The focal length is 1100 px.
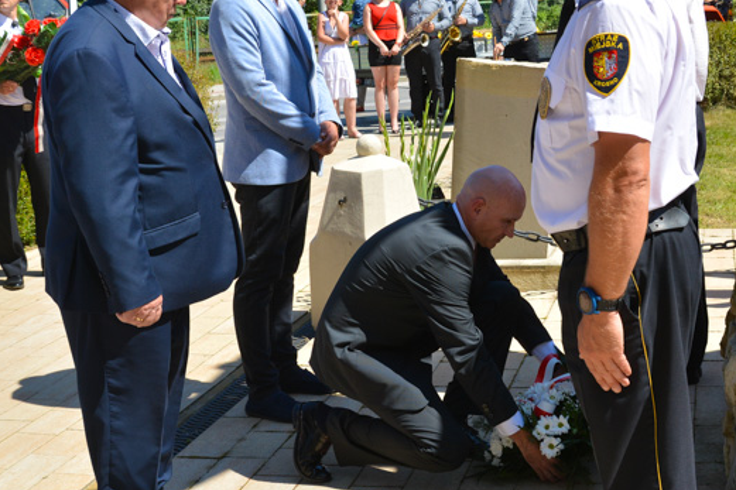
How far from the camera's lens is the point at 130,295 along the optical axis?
10.3 feet

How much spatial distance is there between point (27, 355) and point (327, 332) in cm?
252

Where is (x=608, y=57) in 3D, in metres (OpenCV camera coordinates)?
(0.51, -0.40, 2.30)

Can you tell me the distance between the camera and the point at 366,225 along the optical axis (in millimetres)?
5391

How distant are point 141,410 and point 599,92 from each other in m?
1.81

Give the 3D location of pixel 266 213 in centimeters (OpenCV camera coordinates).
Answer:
(-43, -13, 468)

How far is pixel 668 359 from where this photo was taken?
2.53 metres

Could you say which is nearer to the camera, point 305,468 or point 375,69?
point 305,468

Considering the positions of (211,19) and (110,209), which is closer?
(110,209)

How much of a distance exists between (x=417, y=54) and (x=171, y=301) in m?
10.6

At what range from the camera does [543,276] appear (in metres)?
6.41

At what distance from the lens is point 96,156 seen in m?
3.11

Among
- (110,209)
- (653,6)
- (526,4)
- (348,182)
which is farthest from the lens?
(526,4)

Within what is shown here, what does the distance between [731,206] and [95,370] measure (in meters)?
6.17

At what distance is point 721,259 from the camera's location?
6.91 metres

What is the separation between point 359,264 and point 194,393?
61.3 inches

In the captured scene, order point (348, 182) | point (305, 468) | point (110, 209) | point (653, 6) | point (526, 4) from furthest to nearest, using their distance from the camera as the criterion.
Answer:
point (526, 4) > point (348, 182) > point (305, 468) > point (110, 209) > point (653, 6)

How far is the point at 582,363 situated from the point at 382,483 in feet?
5.60

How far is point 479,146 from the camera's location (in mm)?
6579

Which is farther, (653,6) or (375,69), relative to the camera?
(375,69)

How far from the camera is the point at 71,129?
10.3ft

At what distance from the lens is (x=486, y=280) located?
4388mm

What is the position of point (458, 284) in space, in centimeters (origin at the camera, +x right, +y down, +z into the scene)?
(31, 14, 382)
